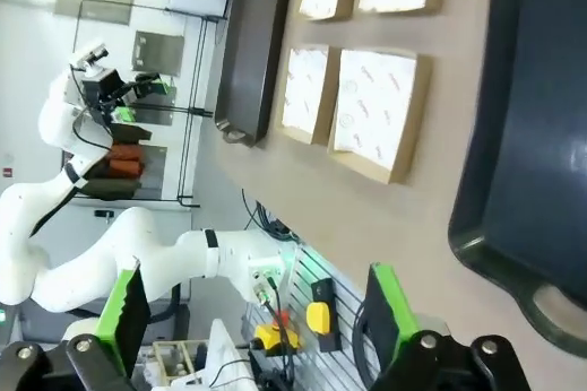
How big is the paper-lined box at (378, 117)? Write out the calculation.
Actual span ≈ 15.1 cm
Endpoints: (370, 178), (387, 50)
Span in pixels = √((387 - 370)² + (178 - 50)²) = 129 px
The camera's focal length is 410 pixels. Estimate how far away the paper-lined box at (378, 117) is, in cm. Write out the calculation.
Depth = focal length · actual span / span in pixels = 410 · 15.1 / 129 = 48.0 cm
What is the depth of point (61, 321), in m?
3.810
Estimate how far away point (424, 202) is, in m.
0.401
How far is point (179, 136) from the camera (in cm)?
416.5
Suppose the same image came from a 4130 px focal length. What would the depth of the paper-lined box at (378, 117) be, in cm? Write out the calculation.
Depth = focal length · actual span / span in pixels = 4130 · 15.1 / 129 = 483.4 cm
